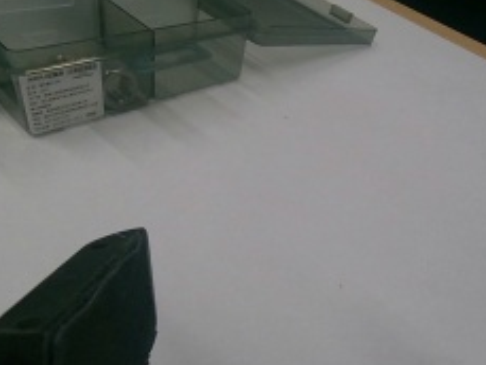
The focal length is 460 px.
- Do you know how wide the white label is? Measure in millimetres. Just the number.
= 32
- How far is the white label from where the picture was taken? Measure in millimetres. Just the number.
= 199
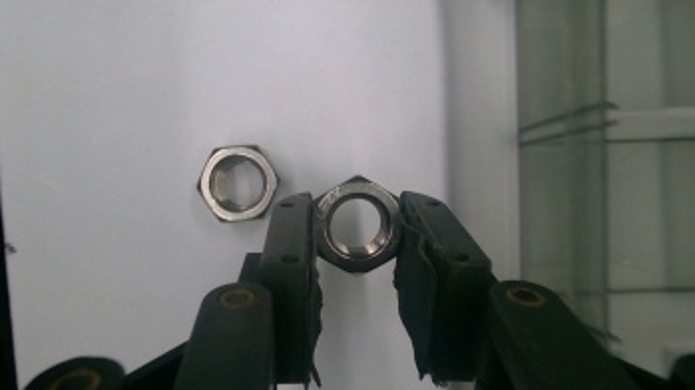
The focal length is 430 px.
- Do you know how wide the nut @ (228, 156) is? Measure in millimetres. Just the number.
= 21
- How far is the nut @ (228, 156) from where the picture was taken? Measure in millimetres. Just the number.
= 118
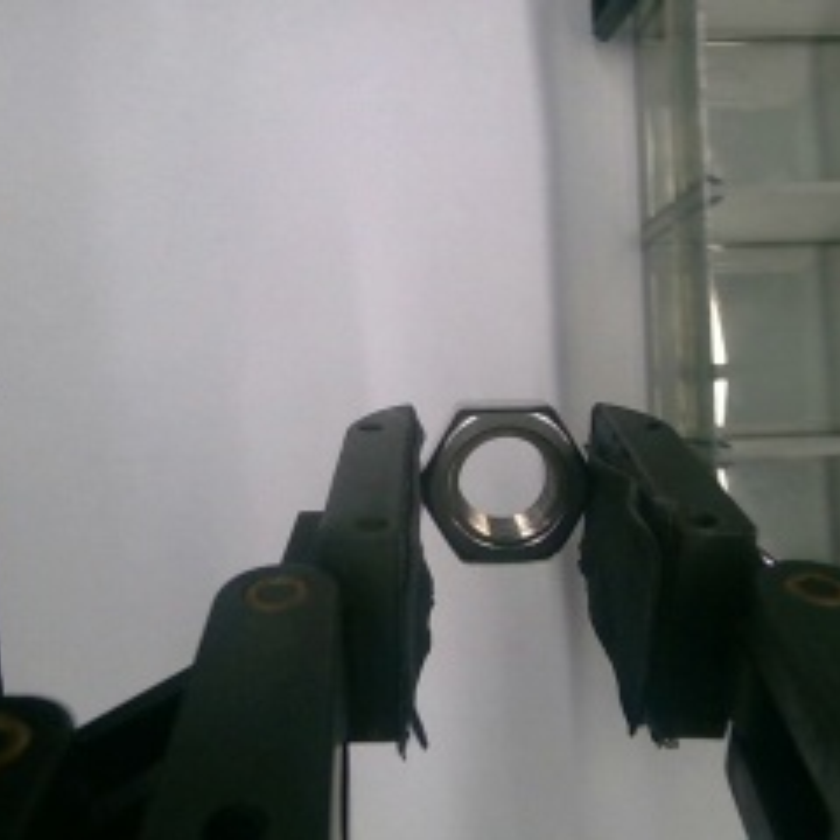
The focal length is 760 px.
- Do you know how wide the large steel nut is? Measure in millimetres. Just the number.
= 19
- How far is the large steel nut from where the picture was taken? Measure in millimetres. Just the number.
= 86
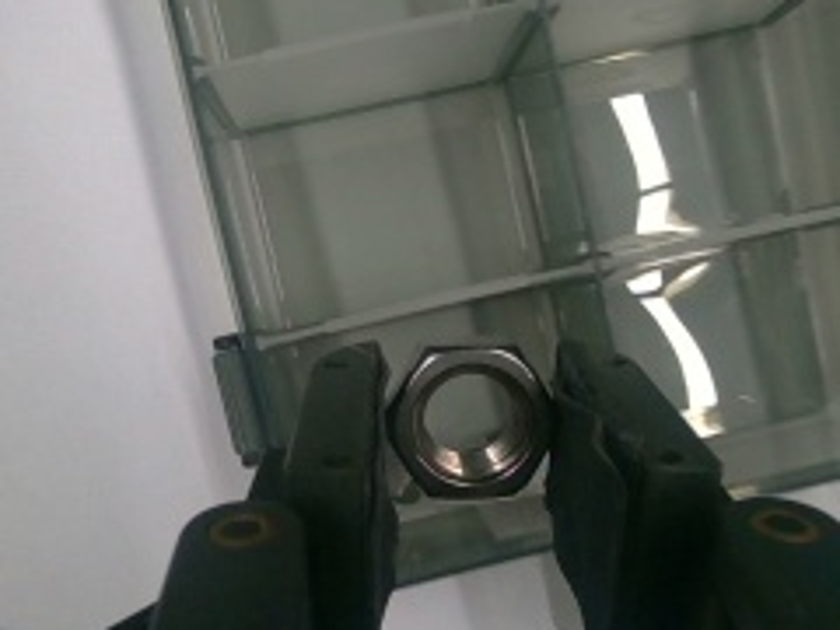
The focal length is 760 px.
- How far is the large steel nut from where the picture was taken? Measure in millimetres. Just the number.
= 86
